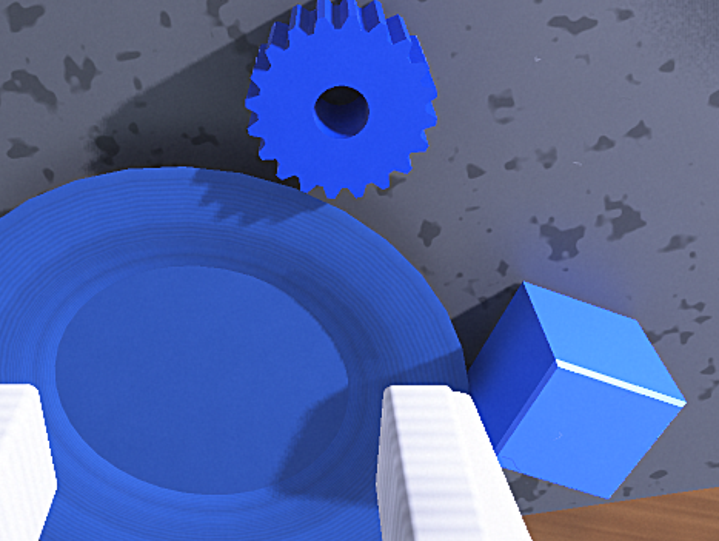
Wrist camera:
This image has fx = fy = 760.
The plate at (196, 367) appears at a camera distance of 24.0 cm.
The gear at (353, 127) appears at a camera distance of 18.5 cm.
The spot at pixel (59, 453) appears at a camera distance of 25.3 cm.
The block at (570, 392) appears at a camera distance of 20.4 cm.
